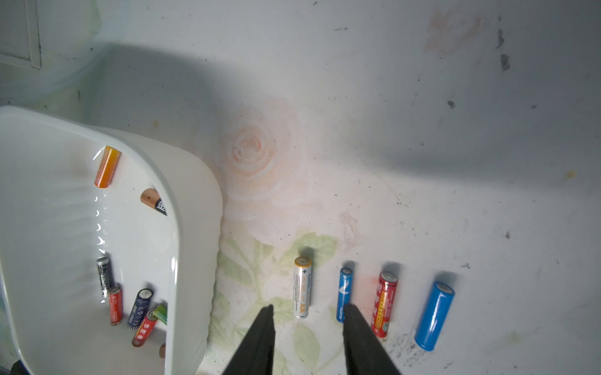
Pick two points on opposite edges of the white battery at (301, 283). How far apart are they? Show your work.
Physical size ≈ 5.0 cm
Edges: (299, 317), (303, 257)
Size in pixels = √((303 - 299)² + (317 - 257)²) = 60 px
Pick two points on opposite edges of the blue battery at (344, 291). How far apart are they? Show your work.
Physical size ≈ 4.6 cm
Edges: (341, 322), (347, 268)
Size in pixels = √((347 - 341)² + (322 - 268)²) = 54 px
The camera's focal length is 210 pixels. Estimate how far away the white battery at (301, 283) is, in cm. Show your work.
Distance from the camera = focal length · physical size / size in pixels = 210 · 5.0 / 60 = 17.5 cm
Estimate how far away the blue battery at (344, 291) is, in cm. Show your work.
Distance from the camera = focal length · physical size / size in pixels = 210 · 4.6 / 54 = 17.9 cm
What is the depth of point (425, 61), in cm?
13.4
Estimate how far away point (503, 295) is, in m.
0.153
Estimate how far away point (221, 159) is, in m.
0.180
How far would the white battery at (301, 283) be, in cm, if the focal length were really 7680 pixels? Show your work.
Distance from the camera = focal length · physical size / size in pixels = 7680 · 5.0 / 60 = 640.0 cm
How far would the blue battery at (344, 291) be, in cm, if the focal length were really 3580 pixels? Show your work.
Distance from the camera = focal length · physical size / size in pixels = 3580 · 4.6 / 54 = 305.0 cm
